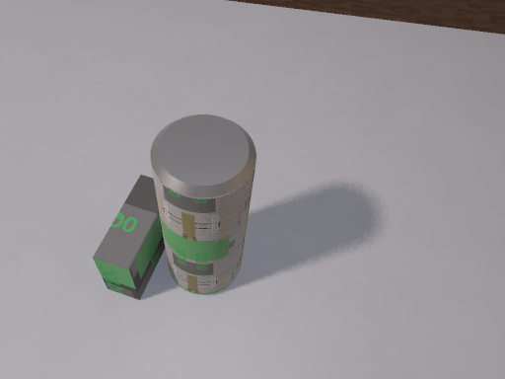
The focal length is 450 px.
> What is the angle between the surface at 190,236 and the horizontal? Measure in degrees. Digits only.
90
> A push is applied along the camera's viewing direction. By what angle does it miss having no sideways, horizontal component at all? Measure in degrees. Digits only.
34
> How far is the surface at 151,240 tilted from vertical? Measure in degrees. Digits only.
1
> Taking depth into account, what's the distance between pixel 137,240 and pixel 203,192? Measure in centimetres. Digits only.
9.1
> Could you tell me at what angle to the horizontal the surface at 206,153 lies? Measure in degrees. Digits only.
0
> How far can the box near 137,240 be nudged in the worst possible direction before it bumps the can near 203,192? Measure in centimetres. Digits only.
0.5
